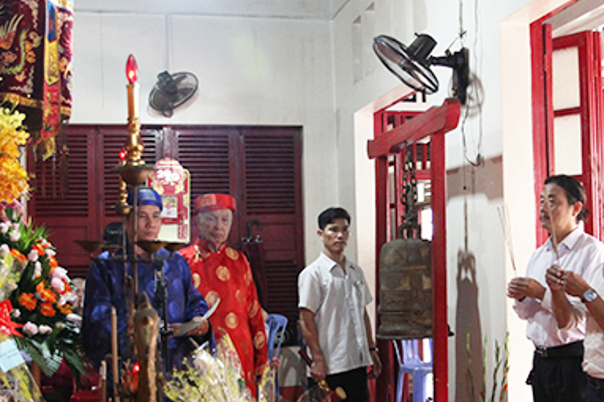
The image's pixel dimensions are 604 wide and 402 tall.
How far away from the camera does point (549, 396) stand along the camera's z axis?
10.3 feet

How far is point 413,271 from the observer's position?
12.7 feet

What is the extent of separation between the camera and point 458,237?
14.3 ft

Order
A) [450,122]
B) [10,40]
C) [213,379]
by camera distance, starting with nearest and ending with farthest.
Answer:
[213,379]
[10,40]
[450,122]

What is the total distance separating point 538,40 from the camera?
387 centimetres

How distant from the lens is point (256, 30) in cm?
695

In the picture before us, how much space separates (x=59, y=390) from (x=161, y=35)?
3193mm

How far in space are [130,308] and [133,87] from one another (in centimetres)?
36

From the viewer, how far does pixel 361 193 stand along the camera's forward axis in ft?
20.5

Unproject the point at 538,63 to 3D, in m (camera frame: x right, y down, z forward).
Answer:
(1.20, -0.70, 3.88)

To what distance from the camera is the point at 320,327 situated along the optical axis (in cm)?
438

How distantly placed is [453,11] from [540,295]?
6.61 feet

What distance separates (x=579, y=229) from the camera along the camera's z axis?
3.19 metres

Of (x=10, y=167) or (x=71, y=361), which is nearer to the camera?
(x=10, y=167)

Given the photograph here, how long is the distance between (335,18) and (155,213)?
4414 millimetres

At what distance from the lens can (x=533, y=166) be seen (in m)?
3.80

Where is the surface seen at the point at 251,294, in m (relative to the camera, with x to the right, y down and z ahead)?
(-0.27, 0.51, 4.27)

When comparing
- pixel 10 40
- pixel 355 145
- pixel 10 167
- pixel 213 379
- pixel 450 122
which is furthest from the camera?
pixel 355 145

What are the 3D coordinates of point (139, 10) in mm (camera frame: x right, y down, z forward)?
(-1338, -1584, 6798)

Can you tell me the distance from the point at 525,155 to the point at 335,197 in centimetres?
324

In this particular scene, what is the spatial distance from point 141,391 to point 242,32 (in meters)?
6.05

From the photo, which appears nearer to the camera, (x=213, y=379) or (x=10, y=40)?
(x=213, y=379)

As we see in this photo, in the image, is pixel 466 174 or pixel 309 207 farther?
pixel 309 207
